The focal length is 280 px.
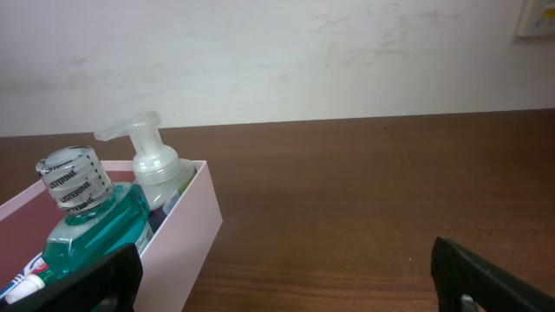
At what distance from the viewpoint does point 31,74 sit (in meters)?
0.646

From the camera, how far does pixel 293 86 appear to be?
58.7cm

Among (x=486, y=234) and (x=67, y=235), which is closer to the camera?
(x=67, y=235)

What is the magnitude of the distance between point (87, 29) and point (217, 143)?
36.3 cm

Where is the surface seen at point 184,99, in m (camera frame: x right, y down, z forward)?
(-0.204, -0.125, 0.632)

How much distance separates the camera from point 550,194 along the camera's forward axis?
345mm

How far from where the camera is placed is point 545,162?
0.402 metres

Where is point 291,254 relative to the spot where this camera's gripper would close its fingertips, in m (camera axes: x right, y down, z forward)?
(0.019, 0.074, 0.214)

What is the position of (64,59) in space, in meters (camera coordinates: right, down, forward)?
(-0.468, -0.213, 0.619)

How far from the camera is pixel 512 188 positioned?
0.362 meters

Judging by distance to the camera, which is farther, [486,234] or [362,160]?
[362,160]

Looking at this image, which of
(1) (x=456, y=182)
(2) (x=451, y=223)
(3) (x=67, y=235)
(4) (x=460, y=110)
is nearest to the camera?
(3) (x=67, y=235)

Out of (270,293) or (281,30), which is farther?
(281,30)

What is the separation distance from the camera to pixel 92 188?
176 mm

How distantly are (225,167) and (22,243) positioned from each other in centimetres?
27.2

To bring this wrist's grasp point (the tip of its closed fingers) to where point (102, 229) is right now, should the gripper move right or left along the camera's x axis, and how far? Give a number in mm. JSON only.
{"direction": "left", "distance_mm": 113}

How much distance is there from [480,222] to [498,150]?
0.190 meters

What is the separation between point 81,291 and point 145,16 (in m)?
0.613

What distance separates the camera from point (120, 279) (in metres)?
0.077

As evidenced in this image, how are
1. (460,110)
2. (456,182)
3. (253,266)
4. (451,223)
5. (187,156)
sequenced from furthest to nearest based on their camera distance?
(460,110) > (187,156) > (456,182) > (451,223) > (253,266)

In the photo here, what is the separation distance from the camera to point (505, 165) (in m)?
0.405

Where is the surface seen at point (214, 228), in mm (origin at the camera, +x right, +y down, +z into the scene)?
(-74, 90, 344)

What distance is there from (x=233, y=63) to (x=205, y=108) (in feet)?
0.412

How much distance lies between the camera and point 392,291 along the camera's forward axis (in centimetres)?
25.9

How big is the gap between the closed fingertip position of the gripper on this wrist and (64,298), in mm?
57

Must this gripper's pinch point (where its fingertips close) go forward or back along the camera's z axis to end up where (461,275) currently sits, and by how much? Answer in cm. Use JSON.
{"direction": "back", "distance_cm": 2.2}

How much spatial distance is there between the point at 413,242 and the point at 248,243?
0.183m
